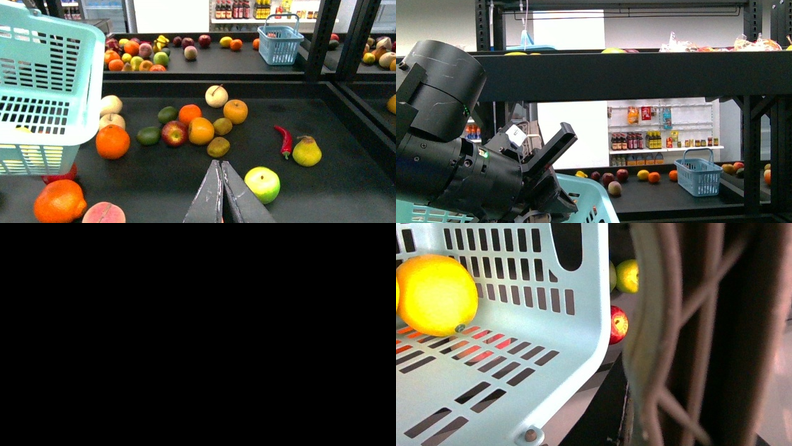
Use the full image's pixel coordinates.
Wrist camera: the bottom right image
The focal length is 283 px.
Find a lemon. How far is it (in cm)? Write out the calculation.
Position in the image: (436, 295)
Opposite edges: (437, 254), (437, 336)
Size in the image = 336 − 254 = 82 px
Actual size ≈ 7.6 cm
Distance = focal length × actual size ÷ size in the image = 283 × 7.6 ÷ 82 = 26.2 cm
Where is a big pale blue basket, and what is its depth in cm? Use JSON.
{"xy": [537, 353], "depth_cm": 24.2}
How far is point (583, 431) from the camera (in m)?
0.07
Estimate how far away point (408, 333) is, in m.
0.27
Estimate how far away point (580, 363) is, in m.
0.23
